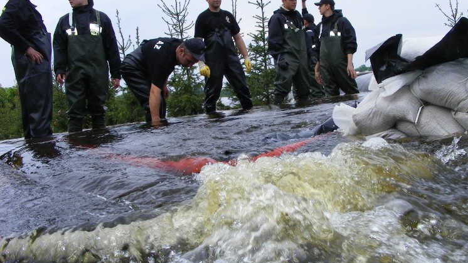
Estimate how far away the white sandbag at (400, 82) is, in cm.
331.8
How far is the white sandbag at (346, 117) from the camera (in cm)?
380.7
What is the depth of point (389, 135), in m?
3.514
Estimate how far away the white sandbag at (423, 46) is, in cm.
331.1
